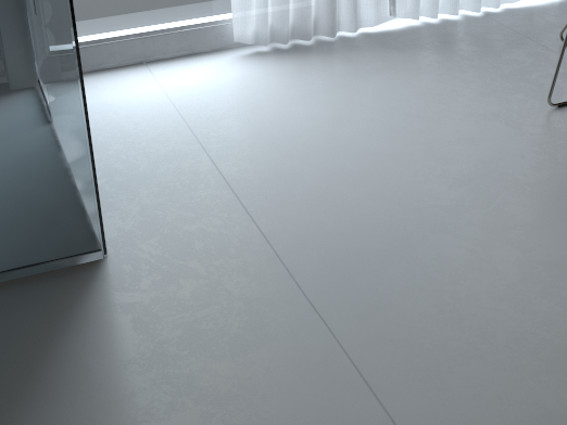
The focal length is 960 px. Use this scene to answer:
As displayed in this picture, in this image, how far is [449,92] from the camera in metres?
2.95

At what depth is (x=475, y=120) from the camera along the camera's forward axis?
2.76m

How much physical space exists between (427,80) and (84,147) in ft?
4.41

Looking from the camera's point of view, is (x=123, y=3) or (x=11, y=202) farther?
(x=123, y=3)

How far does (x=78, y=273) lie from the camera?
7.10ft

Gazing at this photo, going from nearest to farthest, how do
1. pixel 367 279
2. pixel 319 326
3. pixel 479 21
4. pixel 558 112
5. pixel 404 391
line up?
1. pixel 404 391
2. pixel 319 326
3. pixel 367 279
4. pixel 558 112
5. pixel 479 21

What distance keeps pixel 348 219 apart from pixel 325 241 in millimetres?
110

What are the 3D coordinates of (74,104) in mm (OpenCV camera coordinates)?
(-443, -228, 2021)

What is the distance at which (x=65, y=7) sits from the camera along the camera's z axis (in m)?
1.92

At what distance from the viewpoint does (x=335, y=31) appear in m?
3.40

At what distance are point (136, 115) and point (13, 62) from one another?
98 cm

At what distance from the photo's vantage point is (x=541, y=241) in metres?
2.19

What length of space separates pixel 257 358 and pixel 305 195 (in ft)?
2.10

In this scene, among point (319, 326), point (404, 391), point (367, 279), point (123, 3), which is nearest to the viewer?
point (404, 391)

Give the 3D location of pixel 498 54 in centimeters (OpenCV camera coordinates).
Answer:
(73, -53, 321)

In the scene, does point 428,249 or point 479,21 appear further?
point 479,21

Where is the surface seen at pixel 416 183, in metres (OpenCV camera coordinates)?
(0.34, -0.07, 2.45)

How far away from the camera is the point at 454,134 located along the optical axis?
268 centimetres

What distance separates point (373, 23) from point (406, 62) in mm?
343

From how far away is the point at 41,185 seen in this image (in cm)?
208

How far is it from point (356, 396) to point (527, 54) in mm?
1801

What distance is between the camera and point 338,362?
186 cm

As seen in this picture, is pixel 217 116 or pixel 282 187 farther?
pixel 217 116
